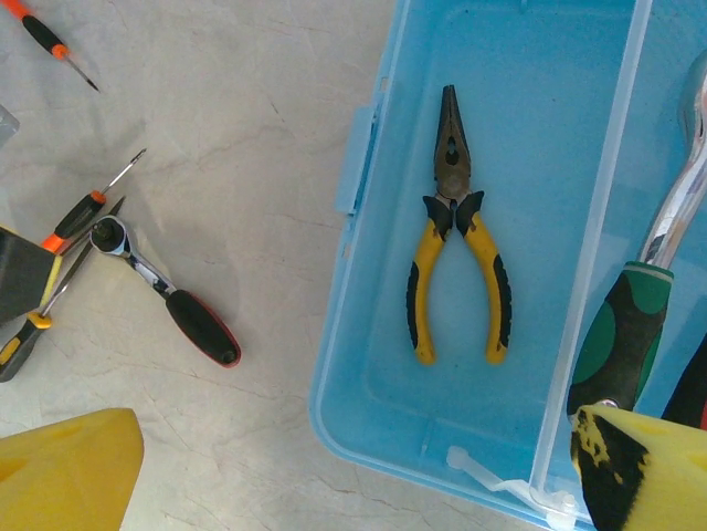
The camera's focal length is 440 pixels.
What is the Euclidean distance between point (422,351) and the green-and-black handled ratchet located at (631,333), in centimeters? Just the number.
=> 11.3
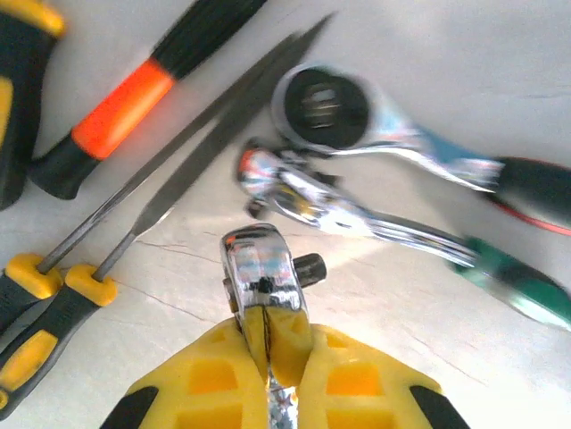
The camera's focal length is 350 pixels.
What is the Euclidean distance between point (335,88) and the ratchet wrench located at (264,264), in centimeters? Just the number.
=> 5.5
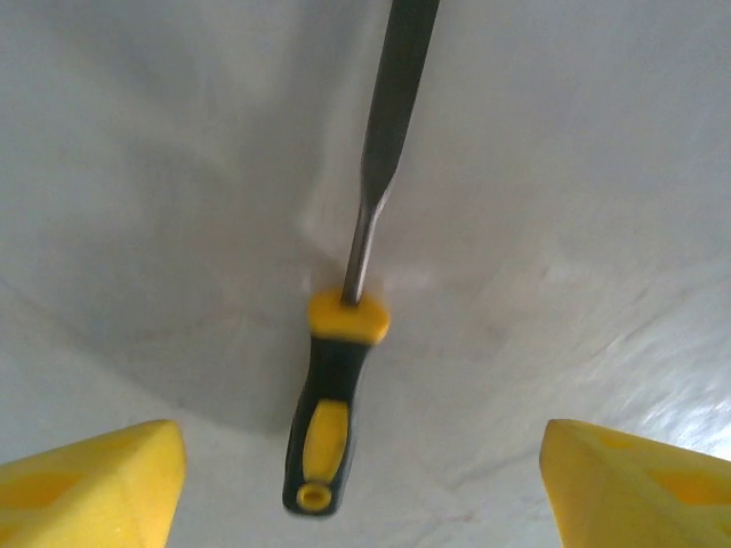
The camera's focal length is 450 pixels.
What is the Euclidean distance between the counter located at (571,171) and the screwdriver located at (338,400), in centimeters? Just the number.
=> 6.6
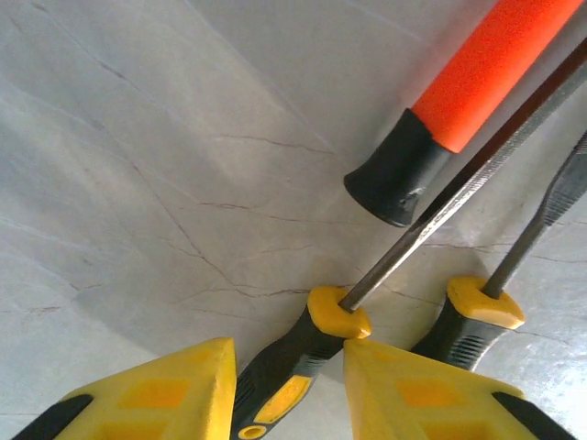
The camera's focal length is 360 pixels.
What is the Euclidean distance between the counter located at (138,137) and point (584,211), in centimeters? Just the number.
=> 9.9
